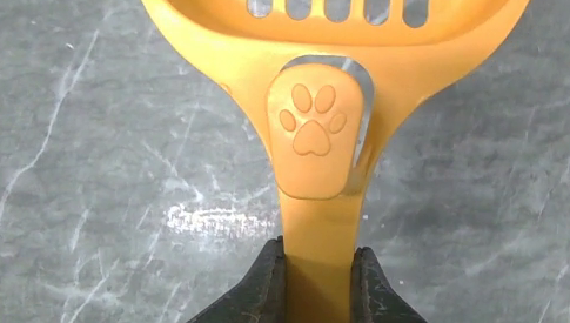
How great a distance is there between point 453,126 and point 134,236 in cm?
19.1

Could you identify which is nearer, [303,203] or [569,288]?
[303,203]

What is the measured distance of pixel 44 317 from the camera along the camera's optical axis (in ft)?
1.043

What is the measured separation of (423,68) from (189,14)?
0.054 metres

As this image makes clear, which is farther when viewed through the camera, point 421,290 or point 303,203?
point 421,290

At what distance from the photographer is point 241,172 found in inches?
11.36

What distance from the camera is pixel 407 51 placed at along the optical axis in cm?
10.9

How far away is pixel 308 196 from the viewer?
0.366 feet

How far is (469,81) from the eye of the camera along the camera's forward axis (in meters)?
0.265

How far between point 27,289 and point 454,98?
10.70 inches

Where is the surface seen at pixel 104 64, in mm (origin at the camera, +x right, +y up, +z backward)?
(-96, 52, -290)

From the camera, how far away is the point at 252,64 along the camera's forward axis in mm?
115

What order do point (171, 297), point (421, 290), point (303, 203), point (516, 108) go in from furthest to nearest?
point (171, 297)
point (421, 290)
point (516, 108)
point (303, 203)

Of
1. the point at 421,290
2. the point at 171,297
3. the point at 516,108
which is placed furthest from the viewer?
the point at 171,297

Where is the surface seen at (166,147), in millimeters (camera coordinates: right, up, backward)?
(-65, 7, -292)

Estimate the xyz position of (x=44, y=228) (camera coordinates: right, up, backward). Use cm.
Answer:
(-13.8, -3.9, -30.9)

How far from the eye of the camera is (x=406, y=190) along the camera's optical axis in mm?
278

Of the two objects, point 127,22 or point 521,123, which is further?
point 127,22

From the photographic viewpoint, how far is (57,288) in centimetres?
31.4

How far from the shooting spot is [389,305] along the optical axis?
0.306 ft

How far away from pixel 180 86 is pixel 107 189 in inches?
2.87

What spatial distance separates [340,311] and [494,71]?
0.188 m

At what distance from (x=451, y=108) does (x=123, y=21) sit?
7.11 inches
